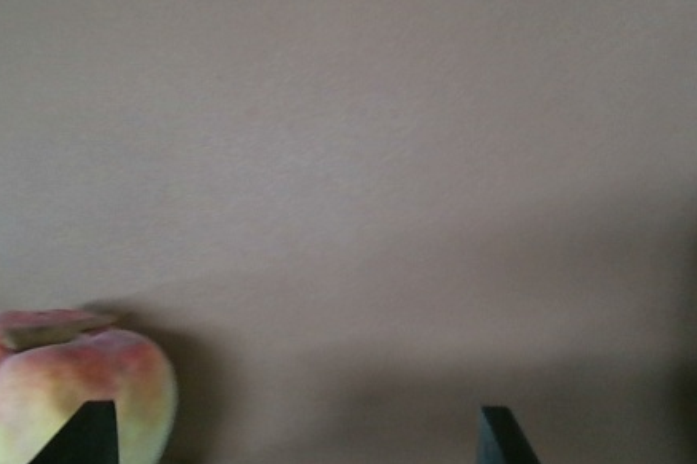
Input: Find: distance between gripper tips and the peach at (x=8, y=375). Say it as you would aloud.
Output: Nine centimetres.
